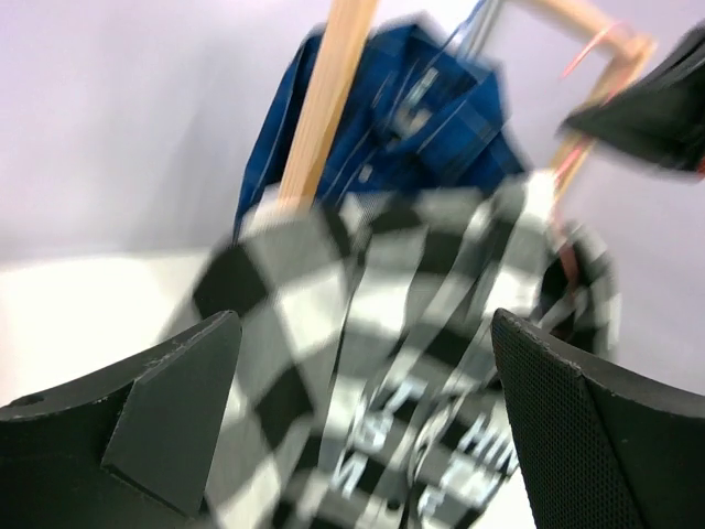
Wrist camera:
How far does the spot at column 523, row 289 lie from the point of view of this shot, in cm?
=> The z-distance from the camera to the spot at column 523, row 289 is 27.3 cm.
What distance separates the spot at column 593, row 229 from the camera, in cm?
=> Relative to the camera, the spot at column 593, row 229 sits at a depth of 82.8 cm.
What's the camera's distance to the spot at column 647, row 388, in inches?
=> The estimated depth of the spot at column 647, row 388 from the camera is 3.1 in.
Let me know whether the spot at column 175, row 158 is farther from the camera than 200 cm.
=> No
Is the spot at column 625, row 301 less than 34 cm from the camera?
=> No
